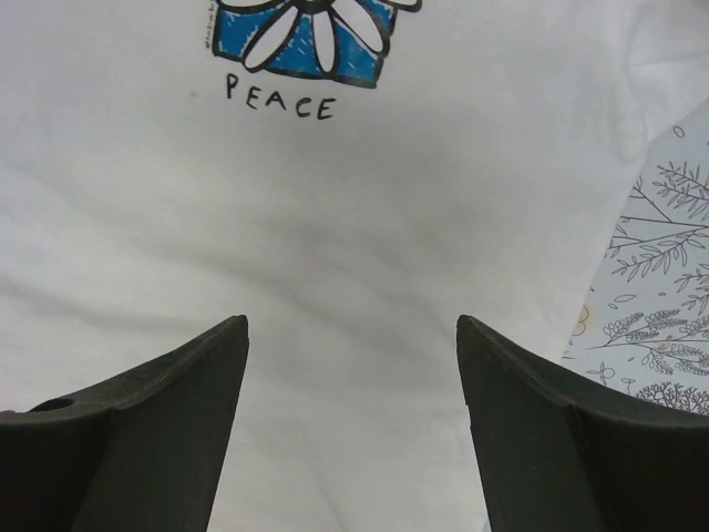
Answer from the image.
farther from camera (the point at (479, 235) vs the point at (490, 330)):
The point at (479, 235).
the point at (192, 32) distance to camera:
181 millimetres.
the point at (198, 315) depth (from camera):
220 millimetres.
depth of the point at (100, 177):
204 millimetres.
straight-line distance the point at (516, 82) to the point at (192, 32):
136 millimetres.
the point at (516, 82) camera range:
173 millimetres.
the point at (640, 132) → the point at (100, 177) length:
237 millimetres.
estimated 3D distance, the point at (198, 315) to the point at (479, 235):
142 millimetres.
